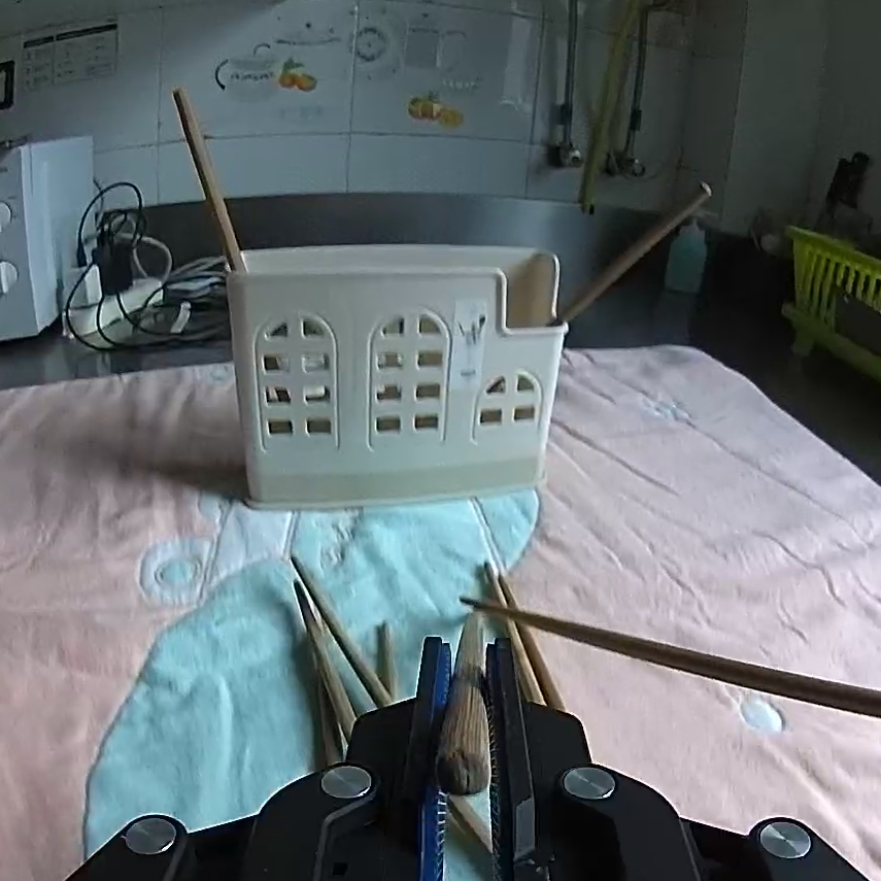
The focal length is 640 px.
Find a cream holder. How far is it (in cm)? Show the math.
Pixel: (400, 372)
Opposite edges: (237, 381), (559, 367)
Size in pixels = sqrt((559 - 237)^2 + (381 - 367)^2) = 322 px
Actual size: about 18.7 cm
Depth = focal length * actual size / size in pixels = 640 * 18.7 / 322 = 37.2 cm
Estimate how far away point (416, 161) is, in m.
1.01
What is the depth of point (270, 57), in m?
0.83
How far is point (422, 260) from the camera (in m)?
0.37
